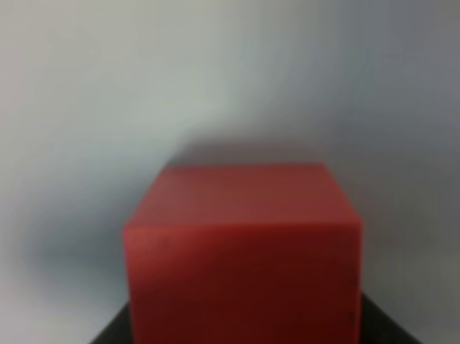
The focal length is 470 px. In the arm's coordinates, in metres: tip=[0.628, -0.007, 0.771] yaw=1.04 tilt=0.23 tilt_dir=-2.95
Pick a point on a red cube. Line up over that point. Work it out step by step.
Red cube: at (241, 266)
Spot straight below the gripper: (236, 304)
Gap right in the image ~ 0.003 m
Gap up in the image ~ 0.020 m
Image right, in the arm's axes = (cos(yaw), sin(yaw)) = (cos(1.04), sin(1.04)) = (0.506, 0.862)
Image up, in the arm's axes = (-sin(yaw), cos(yaw)) = (-0.862, 0.506)
Move = gap right * image right + gap up * image up = 0.003 * (0.506, 0.862) + 0.020 * (-0.862, 0.506) = (-0.016, 0.013) m
New position = tip + move = (0.628, -0.007) + (-0.016, 0.013) = (0.612, 0.006) m
Distance to move = sqrt((-0.016)**2 + 0.013**2) = 0.021 m
Already lined up (within 0.02 m)? 0.021 >= 0.02, so no
